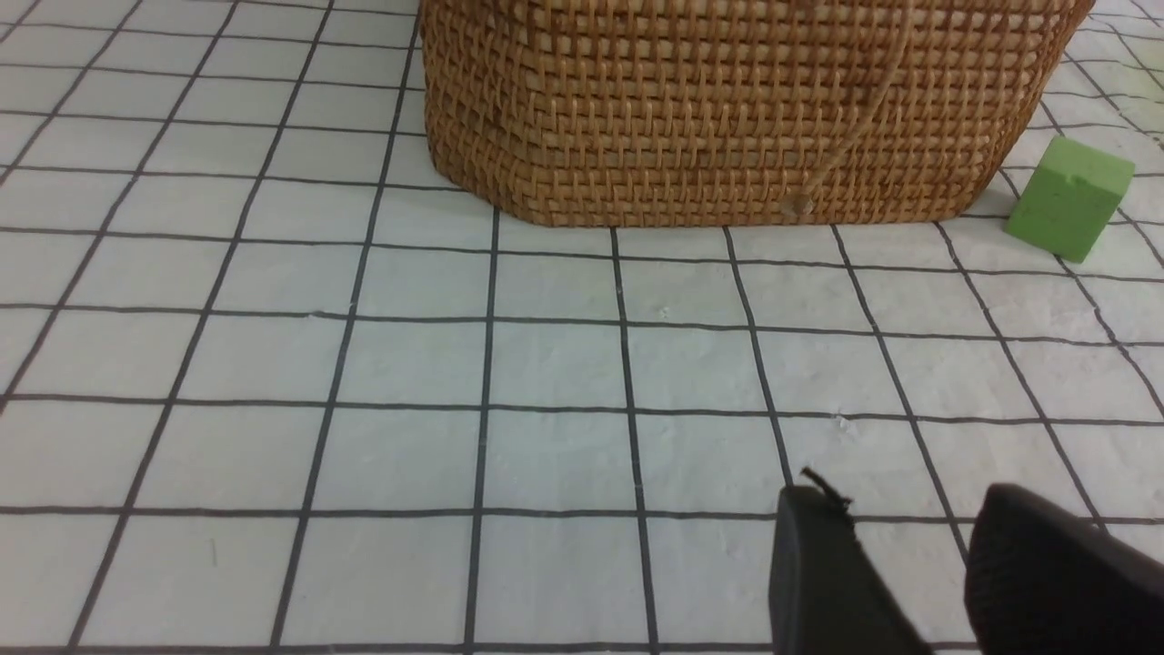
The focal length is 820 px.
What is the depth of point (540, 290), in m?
0.312
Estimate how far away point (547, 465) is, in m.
0.254
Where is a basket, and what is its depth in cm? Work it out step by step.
Pixel: (727, 109)
Opposite edges: (425, 113), (1032, 113)
Size in pixels = 1032 - 425 = 607 px
Actual size: about 25.0 cm
Distance = focal length * actual size / size in pixels = 820 * 25.0 / 607 = 33.8 cm
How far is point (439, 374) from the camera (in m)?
0.277
